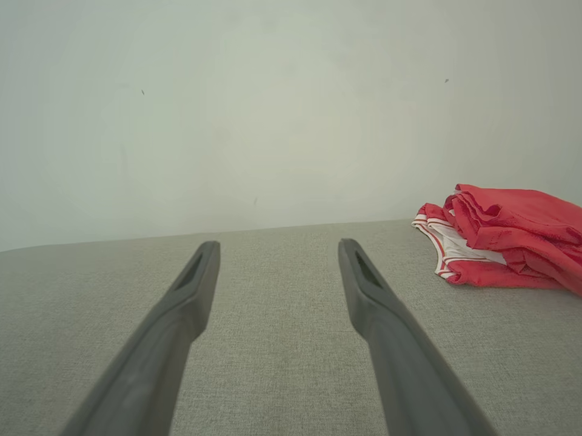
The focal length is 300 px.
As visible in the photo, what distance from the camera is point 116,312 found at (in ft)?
1.034

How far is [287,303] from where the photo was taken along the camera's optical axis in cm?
30.2

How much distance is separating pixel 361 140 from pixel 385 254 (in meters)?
0.298

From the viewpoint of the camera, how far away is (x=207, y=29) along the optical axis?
55.0 centimetres

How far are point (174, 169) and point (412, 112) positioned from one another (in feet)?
1.622

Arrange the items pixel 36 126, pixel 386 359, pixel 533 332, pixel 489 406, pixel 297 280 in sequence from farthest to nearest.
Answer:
1. pixel 36 126
2. pixel 297 280
3. pixel 533 332
4. pixel 489 406
5. pixel 386 359

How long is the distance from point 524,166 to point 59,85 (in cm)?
94.8

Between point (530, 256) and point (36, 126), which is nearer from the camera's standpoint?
point (530, 256)

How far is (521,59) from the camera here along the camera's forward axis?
52.7 centimetres

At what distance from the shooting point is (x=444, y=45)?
53.1 cm

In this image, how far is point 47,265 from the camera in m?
0.450

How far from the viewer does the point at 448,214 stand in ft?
1.313

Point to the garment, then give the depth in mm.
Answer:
(531,245), 274 mm

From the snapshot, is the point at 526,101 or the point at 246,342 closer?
the point at 246,342

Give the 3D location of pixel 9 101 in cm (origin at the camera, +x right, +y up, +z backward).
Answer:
(-60.0, 24.9, -62.0)

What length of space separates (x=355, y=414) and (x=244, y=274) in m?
0.207

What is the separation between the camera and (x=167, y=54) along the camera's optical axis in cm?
56.8

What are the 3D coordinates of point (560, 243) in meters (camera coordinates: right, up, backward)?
(0.265, -0.024, -0.283)
